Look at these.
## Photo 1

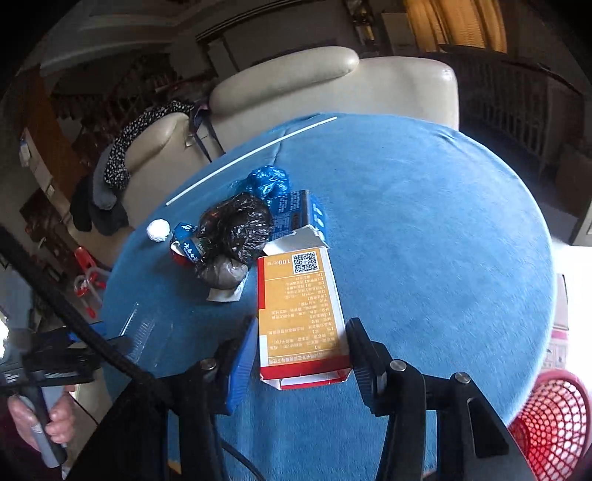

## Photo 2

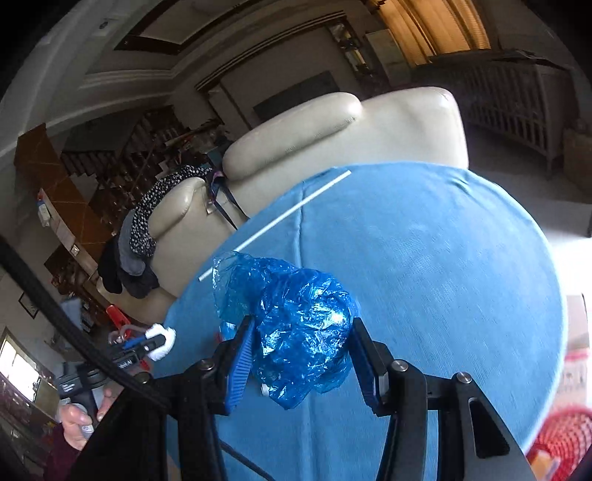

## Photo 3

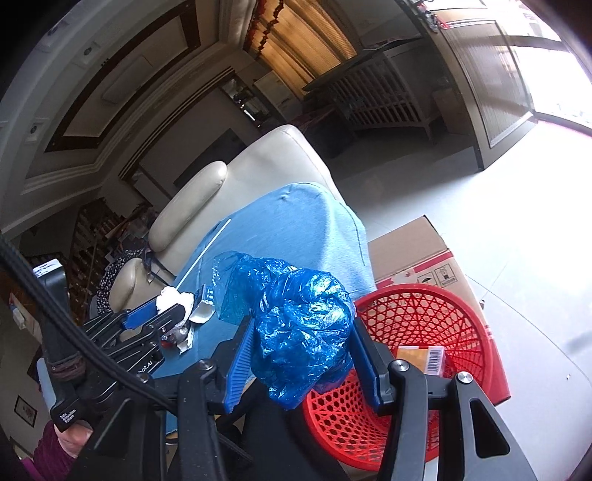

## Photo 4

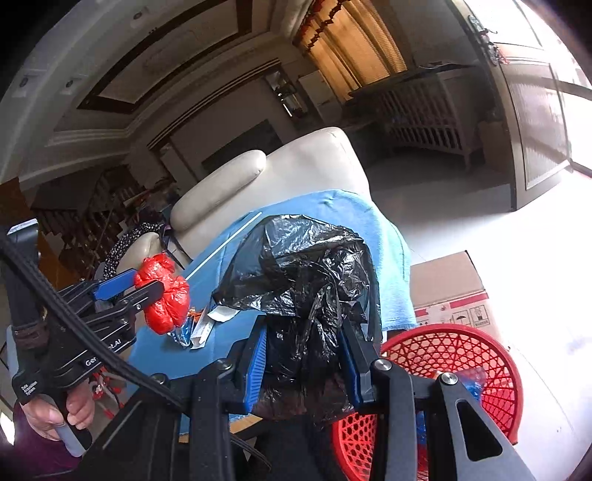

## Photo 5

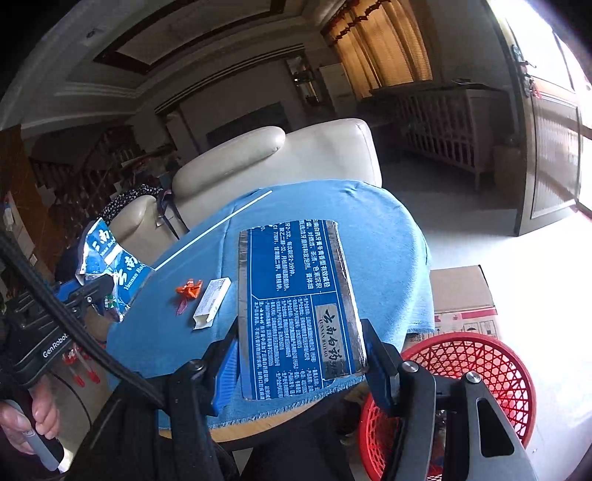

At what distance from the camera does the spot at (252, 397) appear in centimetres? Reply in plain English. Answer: Looks like 8.3 centimeters.
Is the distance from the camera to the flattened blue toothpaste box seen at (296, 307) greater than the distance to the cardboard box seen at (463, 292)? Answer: No.
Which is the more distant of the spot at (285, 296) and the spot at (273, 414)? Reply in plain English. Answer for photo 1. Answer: I think the spot at (273, 414).
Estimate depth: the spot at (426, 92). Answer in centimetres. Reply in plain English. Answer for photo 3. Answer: Its depth is about 118.8 centimeters.
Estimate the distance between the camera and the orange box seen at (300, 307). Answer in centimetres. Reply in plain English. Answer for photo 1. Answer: 12.0 centimeters, roughly.
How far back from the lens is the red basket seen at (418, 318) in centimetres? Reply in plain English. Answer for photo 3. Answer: The depth is 30.0 centimeters.
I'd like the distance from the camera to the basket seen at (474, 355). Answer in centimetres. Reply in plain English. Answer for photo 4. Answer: Close to 22.4 centimeters.
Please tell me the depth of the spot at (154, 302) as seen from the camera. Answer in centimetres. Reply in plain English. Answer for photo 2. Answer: It's roughly 142.0 centimeters from the lens.
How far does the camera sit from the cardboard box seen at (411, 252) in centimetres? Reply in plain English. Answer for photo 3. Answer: The camera is 47.0 centimeters from the cardboard box seen at (411, 252).
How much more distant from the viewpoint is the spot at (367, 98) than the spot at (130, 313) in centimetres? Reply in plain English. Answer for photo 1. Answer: The spot at (367, 98) is 27.4 centimeters farther back.
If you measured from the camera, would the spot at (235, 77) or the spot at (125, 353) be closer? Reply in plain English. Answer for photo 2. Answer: The spot at (125, 353) is nearer.
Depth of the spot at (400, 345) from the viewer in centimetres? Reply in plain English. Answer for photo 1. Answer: About 16.0 centimeters.
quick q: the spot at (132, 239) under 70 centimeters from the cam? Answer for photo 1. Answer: Yes.
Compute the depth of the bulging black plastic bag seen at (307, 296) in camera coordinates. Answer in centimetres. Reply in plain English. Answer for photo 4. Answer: 10.4 centimeters, roughly.
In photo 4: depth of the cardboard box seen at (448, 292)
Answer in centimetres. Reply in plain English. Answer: The depth is 41.6 centimeters.
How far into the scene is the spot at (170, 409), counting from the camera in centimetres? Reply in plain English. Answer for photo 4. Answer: Roughly 5.6 centimeters from the viewpoint.
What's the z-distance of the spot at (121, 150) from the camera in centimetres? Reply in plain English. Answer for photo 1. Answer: Its depth is about 66.7 centimeters.
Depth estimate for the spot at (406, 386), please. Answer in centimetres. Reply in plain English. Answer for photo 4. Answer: 6.3 centimeters, roughly.
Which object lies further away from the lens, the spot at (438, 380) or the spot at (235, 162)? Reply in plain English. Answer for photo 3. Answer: The more distant is the spot at (235, 162).
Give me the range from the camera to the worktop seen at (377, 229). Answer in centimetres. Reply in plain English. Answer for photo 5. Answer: Roughly 41.8 centimeters from the viewpoint.
